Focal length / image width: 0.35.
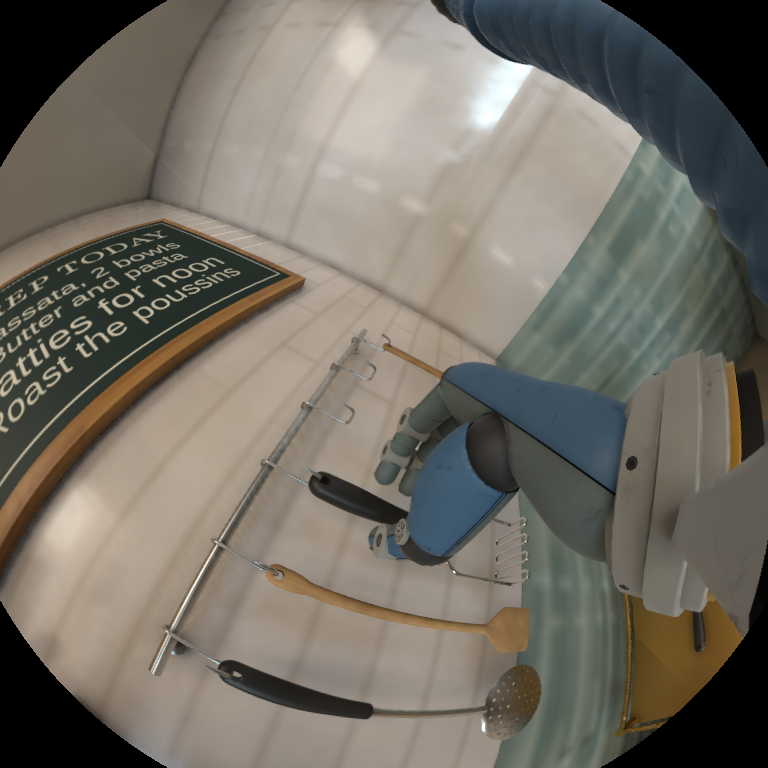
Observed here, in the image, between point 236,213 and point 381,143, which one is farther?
point 236,213

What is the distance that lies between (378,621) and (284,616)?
0.328 ft

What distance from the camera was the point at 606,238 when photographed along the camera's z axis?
0.522 metres

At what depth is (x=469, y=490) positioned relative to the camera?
10.6 centimetres

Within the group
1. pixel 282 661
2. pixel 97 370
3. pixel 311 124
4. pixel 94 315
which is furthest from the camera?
pixel 311 124

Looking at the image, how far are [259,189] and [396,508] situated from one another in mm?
1025

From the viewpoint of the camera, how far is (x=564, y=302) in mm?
683

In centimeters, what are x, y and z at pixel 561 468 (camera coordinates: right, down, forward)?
(5.5, 2.6, 6.7)

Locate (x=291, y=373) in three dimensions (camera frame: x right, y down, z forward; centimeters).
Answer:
(-15.0, -1.7, 41.3)

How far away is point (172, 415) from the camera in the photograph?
0.863 feet

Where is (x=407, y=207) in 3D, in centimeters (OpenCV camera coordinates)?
(6.9, -51.5, 65.5)

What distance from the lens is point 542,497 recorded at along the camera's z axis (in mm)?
73

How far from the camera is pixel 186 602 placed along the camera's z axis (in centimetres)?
11.7

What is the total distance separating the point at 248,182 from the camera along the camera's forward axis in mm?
673

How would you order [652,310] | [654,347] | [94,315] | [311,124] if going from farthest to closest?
[654,347]
[652,310]
[311,124]
[94,315]

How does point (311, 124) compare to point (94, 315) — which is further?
point (311, 124)

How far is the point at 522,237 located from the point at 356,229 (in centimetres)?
50.3

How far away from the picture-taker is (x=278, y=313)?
51.2 centimetres

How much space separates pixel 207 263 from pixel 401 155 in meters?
0.601

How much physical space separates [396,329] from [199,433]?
1.742 feet

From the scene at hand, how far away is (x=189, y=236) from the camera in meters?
0.547

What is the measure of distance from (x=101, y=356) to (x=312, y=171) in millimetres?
776
